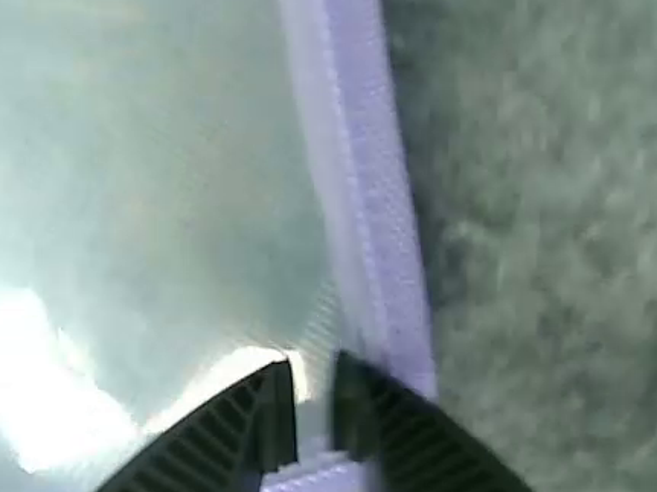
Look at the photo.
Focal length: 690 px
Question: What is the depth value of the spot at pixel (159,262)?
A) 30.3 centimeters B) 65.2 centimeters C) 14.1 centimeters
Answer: C

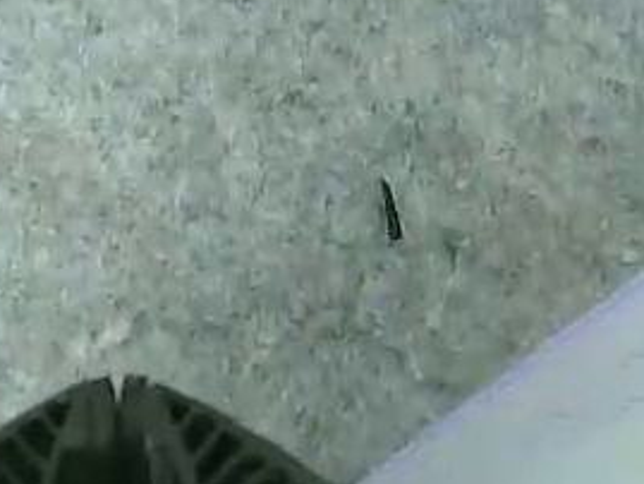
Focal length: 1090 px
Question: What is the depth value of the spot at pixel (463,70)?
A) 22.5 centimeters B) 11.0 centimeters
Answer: A

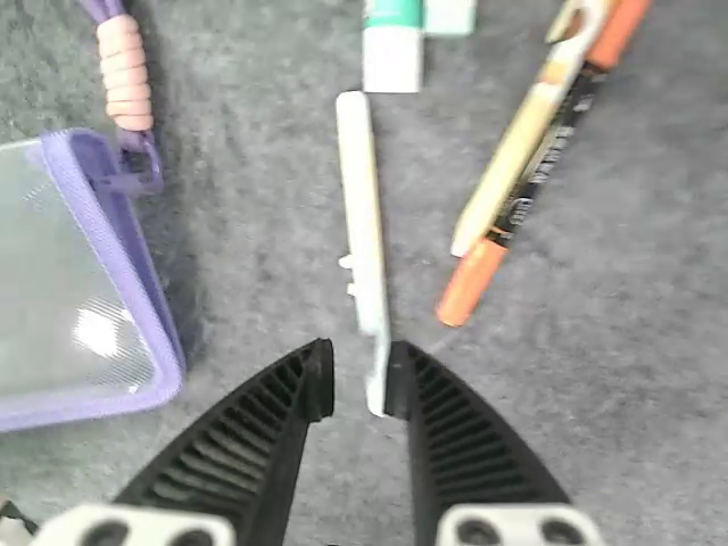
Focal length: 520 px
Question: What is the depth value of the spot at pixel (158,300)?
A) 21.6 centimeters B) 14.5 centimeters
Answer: A

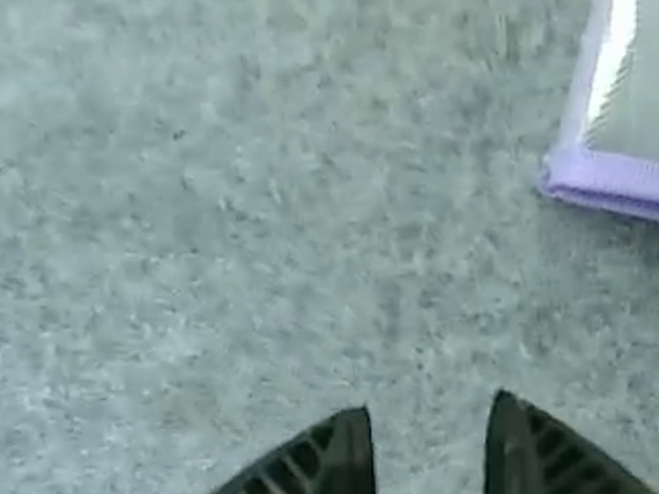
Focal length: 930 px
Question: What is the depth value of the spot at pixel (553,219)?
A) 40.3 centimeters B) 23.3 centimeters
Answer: B

